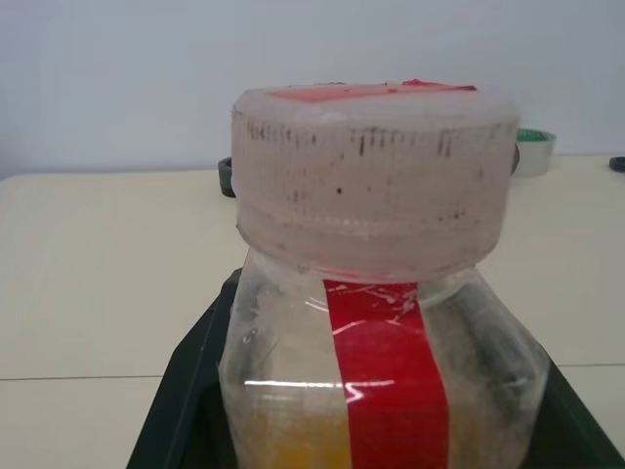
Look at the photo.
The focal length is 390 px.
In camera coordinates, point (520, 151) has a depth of 47.6 cm.
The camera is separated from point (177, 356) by 6.8 cm.
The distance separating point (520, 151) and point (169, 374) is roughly 51.5 cm.
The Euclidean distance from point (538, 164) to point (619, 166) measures 10.7 cm.
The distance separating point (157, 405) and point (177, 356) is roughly 0.9 cm.
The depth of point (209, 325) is 7.1 cm.
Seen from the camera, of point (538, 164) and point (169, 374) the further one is point (538, 164).
